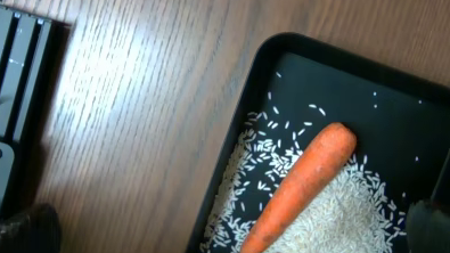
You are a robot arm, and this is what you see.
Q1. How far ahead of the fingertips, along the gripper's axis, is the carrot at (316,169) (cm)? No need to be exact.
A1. 16

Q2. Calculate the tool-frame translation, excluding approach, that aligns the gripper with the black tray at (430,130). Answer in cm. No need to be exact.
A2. 16 to the right and 9 down

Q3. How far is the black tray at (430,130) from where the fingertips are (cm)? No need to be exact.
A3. 26

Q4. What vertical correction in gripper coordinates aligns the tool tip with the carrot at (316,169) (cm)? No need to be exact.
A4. 10 down

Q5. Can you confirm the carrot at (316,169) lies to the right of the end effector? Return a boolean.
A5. True

